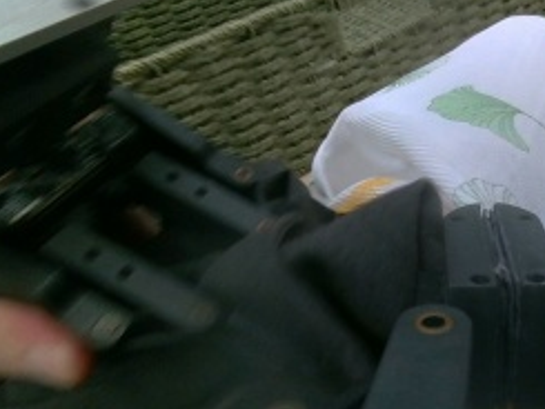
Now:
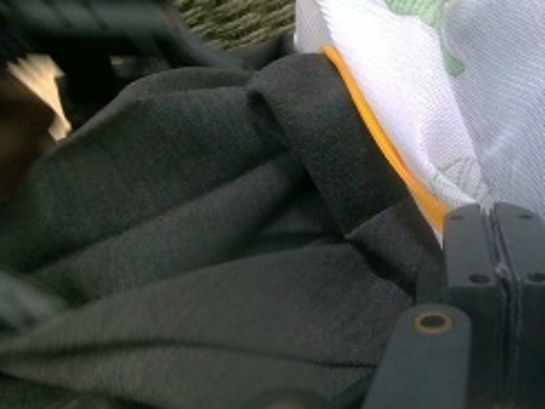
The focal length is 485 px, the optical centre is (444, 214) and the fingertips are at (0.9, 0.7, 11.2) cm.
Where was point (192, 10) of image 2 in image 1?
[210, 125]
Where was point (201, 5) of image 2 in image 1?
[218, 121]
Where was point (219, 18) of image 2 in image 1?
[233, 130]
